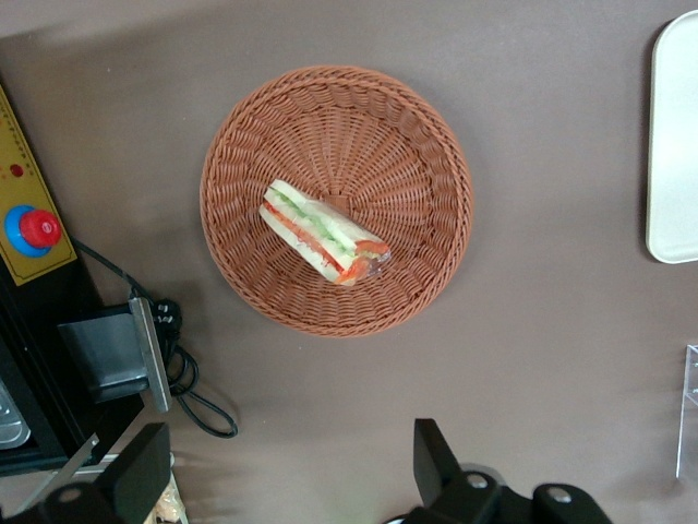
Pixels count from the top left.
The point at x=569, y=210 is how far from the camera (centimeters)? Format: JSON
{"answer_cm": 49.1}

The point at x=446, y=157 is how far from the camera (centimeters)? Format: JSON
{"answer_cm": 43.0}

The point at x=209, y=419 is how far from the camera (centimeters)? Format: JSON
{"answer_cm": 61.8}

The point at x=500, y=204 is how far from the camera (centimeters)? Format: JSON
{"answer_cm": 49.3}

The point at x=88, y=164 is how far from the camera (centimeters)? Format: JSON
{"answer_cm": 50.5}

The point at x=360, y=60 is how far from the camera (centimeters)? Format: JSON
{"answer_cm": 45.2}

